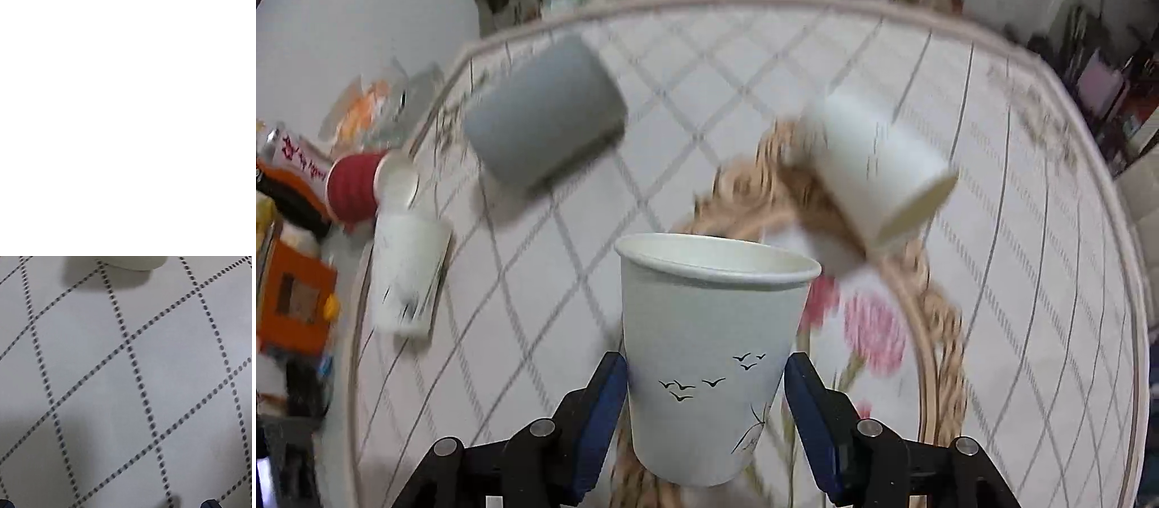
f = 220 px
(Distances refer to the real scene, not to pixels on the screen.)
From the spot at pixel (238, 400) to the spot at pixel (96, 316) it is 105 mm.
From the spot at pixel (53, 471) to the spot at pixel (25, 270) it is 157 mm.
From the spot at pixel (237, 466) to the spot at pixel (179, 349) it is 83 mm.
